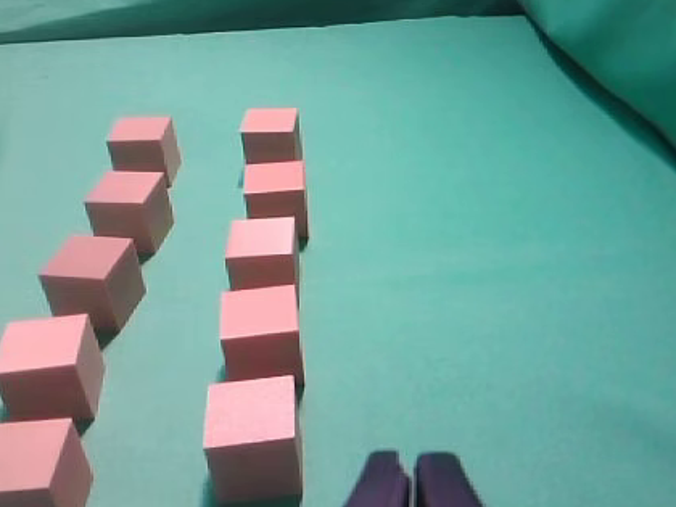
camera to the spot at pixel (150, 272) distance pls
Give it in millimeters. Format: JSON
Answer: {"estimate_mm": 396}
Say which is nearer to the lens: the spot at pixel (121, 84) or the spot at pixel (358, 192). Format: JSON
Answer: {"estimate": "spot at pixel (358, 192)"}
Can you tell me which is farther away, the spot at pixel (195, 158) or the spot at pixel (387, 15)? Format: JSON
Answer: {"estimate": "spot at pixel (387, 15)"}
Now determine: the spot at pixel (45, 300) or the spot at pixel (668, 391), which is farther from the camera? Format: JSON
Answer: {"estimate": "spot at pixel (45, 300)"}
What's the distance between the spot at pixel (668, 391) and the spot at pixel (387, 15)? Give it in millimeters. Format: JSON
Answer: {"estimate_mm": 513}
